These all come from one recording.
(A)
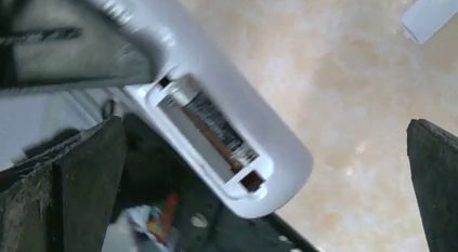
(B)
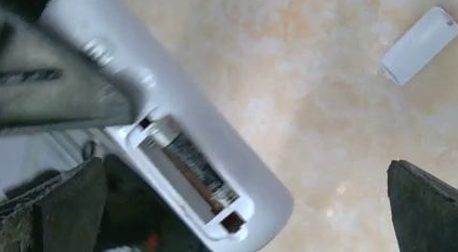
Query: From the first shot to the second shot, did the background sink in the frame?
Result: Yes.
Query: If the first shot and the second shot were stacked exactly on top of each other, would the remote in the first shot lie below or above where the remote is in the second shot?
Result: Above.
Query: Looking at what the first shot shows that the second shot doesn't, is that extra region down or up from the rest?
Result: Down.
